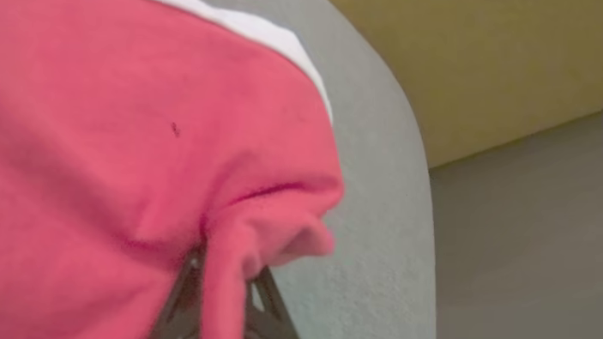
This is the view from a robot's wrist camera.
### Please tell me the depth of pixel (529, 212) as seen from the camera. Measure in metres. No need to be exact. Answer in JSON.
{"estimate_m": 0.51}

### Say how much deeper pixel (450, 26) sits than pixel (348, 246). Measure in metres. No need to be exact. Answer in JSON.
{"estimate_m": 0.19}

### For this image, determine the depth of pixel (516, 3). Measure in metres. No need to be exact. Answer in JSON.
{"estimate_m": 0.40}

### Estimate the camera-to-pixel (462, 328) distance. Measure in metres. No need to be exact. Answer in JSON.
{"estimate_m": 0.55}

